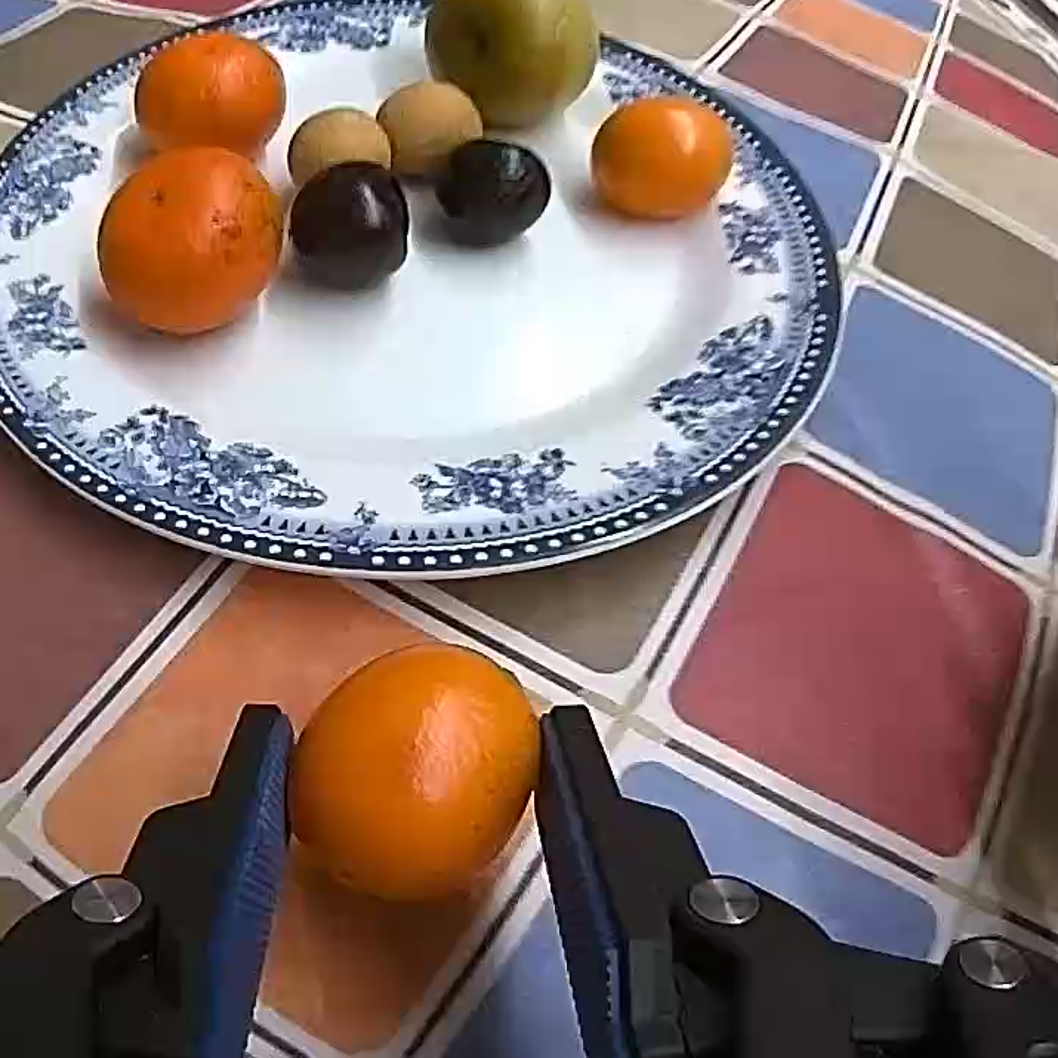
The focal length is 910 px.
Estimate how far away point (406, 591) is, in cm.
16.4
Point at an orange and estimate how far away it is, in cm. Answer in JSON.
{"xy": [419, 753], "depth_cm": 10.2}
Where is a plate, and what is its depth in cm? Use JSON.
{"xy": [558, 394], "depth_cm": 18.8}
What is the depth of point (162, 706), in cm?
14.9
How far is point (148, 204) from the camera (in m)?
0.17
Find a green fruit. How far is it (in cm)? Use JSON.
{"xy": [509, 33], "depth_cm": 21.8}
